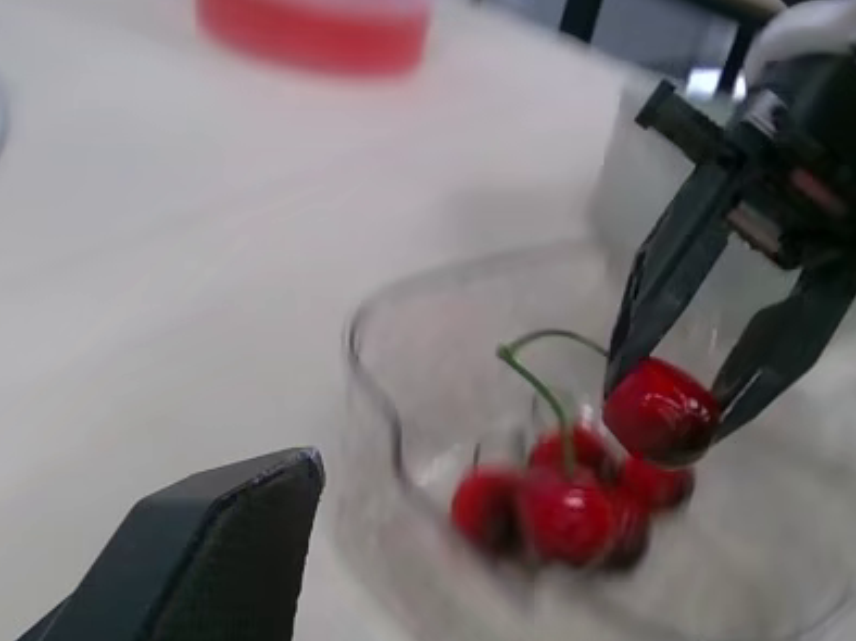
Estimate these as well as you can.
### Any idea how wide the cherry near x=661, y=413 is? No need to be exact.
Roughly 1 in.

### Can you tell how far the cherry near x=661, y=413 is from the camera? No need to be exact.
Roughly 8 in.

